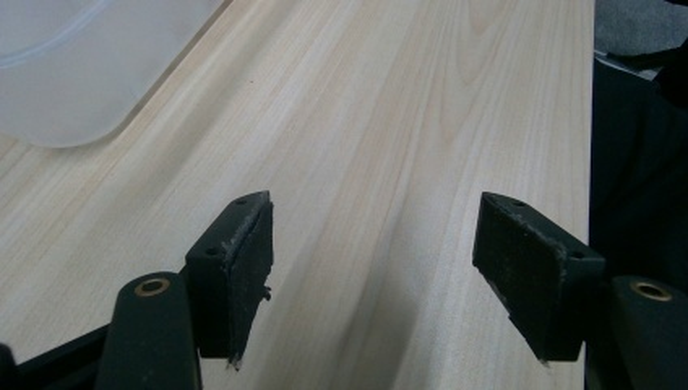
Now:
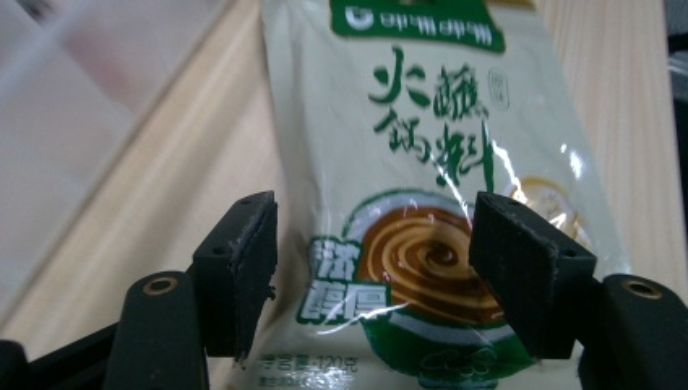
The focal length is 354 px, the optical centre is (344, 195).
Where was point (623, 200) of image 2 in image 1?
[554, 73]
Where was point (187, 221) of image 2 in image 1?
[265, 52]
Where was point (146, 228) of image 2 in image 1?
[239, 52]
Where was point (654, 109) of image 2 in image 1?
[581, 27]
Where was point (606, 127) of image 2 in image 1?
[547, 33]
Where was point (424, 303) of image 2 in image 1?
moved
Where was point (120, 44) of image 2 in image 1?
out of view
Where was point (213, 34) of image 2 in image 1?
out of view
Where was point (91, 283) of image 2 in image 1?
[205, 77]
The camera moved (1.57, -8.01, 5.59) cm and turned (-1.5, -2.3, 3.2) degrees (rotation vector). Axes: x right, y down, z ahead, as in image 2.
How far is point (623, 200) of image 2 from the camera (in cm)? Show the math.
In image 1: (554, 73)
Lens distortion: small
Without the rotation = (554, 73) rotated by (1.5, 2.3, -3.2) degrees = (568, 47)
Parallax in y = 47 - 200 = -153 px
Pixels from centre = 47 - 195 = -148 px
Depth = (focal length × move down - pixels from centre × move ahead) / parallax = (354 × (-8.01) - (-148) × 5.59) / (-153) = (-2835.54 - (-827.32)) / (-153) = -2008.22 / (-153) = 13.1 cm
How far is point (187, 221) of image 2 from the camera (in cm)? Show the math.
In image 1: (265, 52)
Lens distortion: small
Without the rotation = (265, 52) rotated by (1.5, 2.3, -3.2) degrees = (271, 47)
Parallax in y = 47 - 221 = -174 px
Pixels from centre = 47 - 195 = -148 px
Depth = (focal length × move down - pixels from centre × move ahead) / parallax = (354 × (-8.01) - (-148) × 5.59) / (-174) = (-2835.54 - (-827.32)) / (-174) = -2008.22 / (-174) = 11.5 cm
